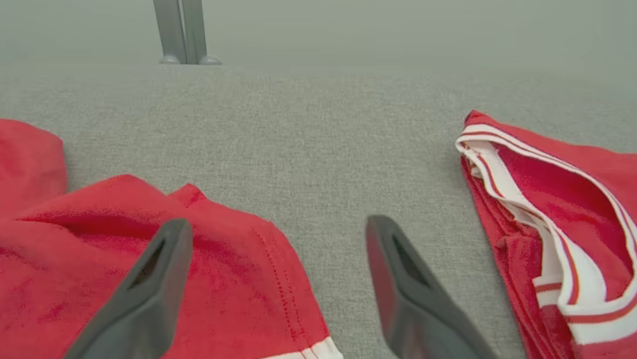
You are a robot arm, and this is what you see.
**Question:** Depth to the spot at pixel x=205, y=76, please. Give it in inches. Return JSON.
**Answer:** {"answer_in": 16.3}

**Question:** Depth to the spot at pixel x=442, y=203, please. Give it in inches. Return JSON.
**Answer:** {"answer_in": 11.5}

**Question:** Depth to the spot at pixel x=516, y=322, please. Give it in inches. Return JSON.
**Answer:** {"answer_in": 9.2}

**Question:** Depth to the spot at pixel x=400, y=287, please. Give it in inches. Return JSON.
**Answer:** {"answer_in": 3.5}

**Question:** Depth to the spot at pixel x=600, y=74, please. Give it in inches. Return JSON.
**Answer:** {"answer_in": 30.3}

**Question:** Depth to the spot at pixel x=626, y=64, please. Give it in inches. Return JSON.
**Answer:** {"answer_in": 29.9}

